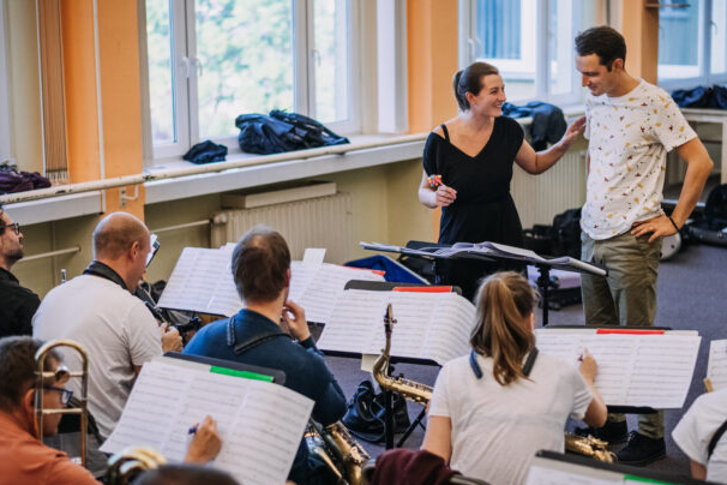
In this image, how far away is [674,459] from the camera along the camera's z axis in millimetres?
4263

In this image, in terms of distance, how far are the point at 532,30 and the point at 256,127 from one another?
3187 mm

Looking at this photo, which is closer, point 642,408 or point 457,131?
point 642,408

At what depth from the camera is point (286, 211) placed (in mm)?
6422

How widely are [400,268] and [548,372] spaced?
11.4 ft

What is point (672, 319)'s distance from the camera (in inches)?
246

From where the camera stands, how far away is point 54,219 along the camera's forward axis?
16.4ft

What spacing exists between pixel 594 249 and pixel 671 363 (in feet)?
3.73

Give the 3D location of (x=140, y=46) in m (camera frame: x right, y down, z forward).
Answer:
(-1.13, -1.00, 5.67)

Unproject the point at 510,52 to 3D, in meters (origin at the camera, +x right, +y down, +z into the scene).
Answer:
(1.15, -1.49, 8.64)

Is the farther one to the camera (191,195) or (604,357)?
(191,195)

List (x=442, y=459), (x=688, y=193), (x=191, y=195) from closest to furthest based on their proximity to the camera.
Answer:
(x=442, y=459)
(x=688, y=193)
(x=191, y=195)

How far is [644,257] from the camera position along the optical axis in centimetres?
410

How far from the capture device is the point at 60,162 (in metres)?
5.27

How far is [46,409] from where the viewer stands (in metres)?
2.49

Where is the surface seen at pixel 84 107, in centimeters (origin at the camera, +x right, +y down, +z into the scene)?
(-131, -63, 522)

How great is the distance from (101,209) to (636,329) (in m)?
2.87

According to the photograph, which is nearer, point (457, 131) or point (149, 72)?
point (457, 131)

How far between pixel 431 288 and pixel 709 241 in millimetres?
5173

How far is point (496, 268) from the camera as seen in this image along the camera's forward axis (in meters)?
4.53

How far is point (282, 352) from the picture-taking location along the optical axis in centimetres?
290

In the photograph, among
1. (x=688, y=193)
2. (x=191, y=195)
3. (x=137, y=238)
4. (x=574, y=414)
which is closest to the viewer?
(x=574, y=414)

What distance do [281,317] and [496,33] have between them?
573 cm
